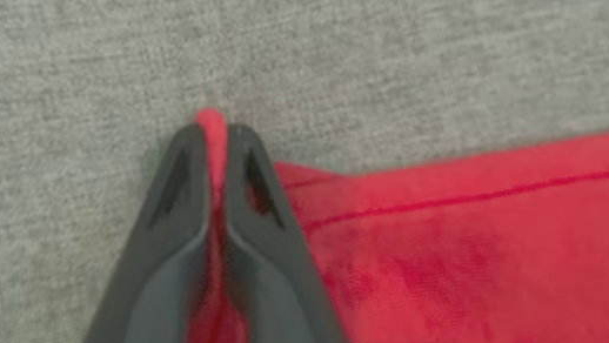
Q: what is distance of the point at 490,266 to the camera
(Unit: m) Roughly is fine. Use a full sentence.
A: The estimated depth of the point at 490,266 from the camera is 0.10 m.
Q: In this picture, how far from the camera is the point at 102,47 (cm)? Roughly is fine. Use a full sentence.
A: Looking through the camera, the point at 102,47 is about 8 cm away.
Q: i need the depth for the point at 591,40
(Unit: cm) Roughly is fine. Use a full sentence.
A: Seen from the camera, the point at 591,40 lies at a depth of 10 cm.
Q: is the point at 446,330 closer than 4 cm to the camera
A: No.
